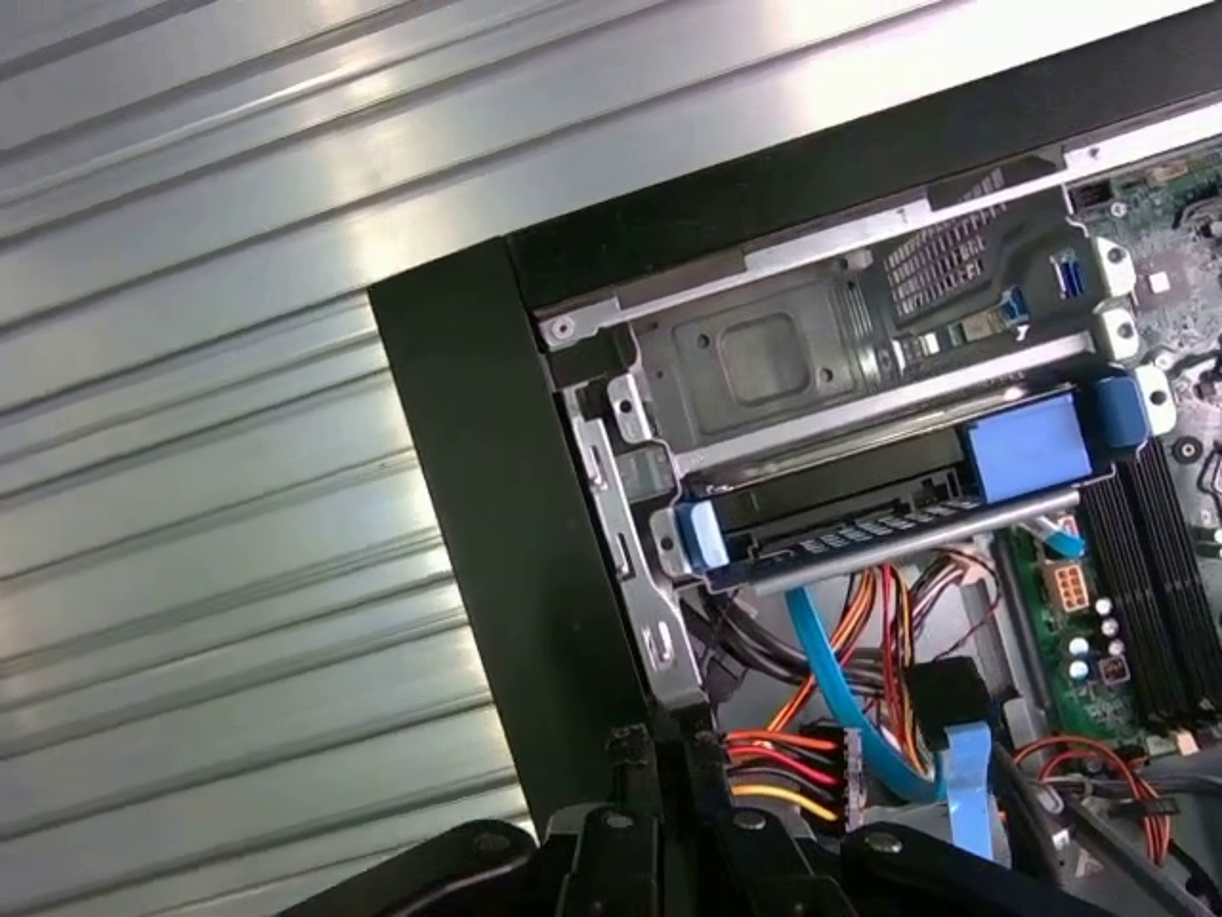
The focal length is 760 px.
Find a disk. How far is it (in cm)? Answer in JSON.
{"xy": [869, 520], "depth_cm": 19.5}
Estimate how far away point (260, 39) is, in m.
0.356
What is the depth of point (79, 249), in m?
0.368
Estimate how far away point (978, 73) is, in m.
0.336
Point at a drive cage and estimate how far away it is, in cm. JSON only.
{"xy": [766, 363], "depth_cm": 34.3}
